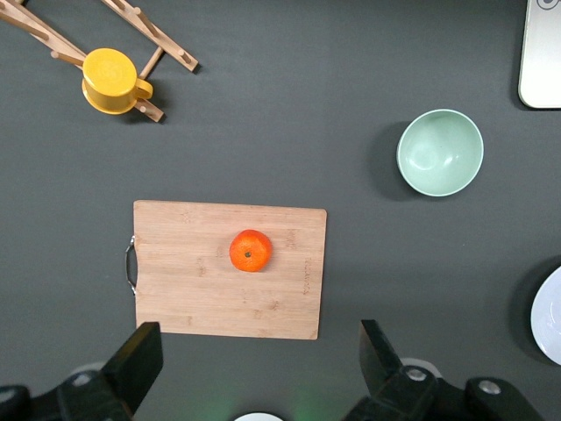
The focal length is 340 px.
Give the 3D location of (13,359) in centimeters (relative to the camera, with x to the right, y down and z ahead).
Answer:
(-50.7, 27.3, 63.5)

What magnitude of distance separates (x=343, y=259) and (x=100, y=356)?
49.0cm

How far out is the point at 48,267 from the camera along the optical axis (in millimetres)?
610

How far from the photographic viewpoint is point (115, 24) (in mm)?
550

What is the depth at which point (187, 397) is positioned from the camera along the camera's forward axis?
648 millimetres

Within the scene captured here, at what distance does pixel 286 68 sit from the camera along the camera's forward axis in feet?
1.841

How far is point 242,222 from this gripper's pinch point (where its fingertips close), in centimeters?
42.8

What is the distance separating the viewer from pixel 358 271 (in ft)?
2.009

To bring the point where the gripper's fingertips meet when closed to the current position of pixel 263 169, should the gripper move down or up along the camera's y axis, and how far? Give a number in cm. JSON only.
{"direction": "up", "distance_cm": 13.9}

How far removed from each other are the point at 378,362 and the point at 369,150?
0.502 metres

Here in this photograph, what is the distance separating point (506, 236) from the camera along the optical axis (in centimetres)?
60.4

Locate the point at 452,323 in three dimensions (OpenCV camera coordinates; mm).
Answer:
(316, 203, 628)

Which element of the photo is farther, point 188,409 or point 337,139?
point 188,409

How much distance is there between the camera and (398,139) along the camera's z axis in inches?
22.77

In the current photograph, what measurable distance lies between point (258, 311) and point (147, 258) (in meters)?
0.217

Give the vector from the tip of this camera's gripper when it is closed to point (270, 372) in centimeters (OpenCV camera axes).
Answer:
(-1.4, 23.7, 47.7)

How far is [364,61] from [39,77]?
541 mm

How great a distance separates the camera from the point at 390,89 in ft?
1.859

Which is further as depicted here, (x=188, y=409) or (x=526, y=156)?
(x=188, y=409)

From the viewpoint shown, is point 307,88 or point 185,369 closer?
point 307,88

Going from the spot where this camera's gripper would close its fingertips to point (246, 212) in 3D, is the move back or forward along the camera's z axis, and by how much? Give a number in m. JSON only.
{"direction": "forward", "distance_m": 0.418}

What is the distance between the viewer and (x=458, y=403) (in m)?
0.099

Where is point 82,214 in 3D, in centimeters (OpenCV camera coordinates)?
(-35.4, 0.0, 59.6)

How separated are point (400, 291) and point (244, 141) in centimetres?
38.6

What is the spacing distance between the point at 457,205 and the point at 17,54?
78.6cm
